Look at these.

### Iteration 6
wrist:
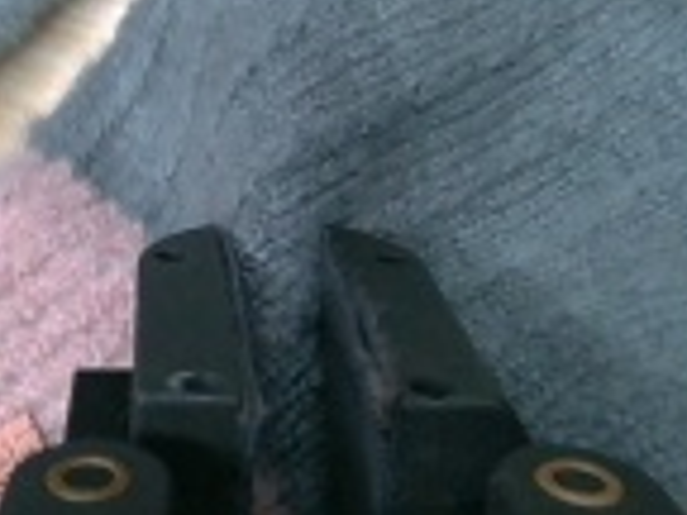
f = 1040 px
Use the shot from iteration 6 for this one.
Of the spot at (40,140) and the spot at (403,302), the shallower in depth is the spot at (403,302).

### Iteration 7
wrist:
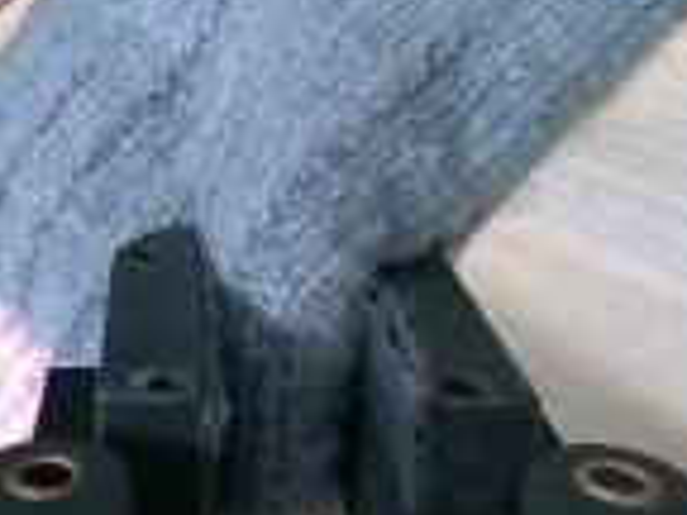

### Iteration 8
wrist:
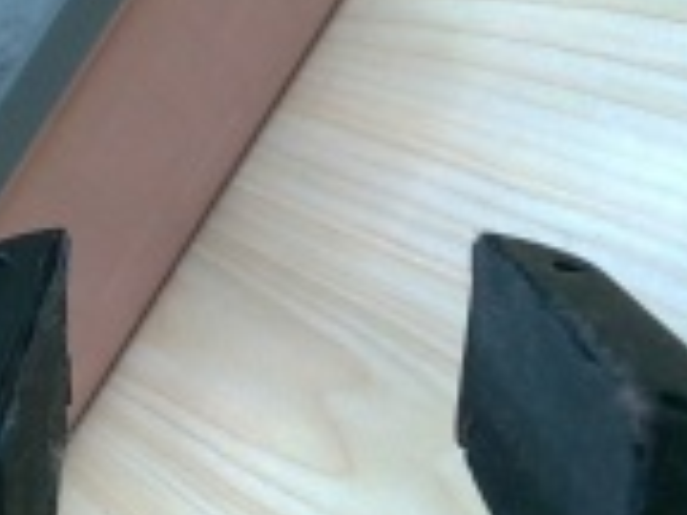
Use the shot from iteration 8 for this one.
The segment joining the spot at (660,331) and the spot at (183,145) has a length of 22.7 cm.
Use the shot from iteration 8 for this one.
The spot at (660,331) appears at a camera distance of 8.7 cm.
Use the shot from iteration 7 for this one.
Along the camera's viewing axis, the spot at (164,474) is 7.2 cm out.
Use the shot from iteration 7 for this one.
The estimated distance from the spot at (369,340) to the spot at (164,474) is 2.5 cm.
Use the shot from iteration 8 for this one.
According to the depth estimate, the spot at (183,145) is 29.9 cm from the camera.
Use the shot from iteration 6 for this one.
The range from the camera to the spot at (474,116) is 9.9 cm.
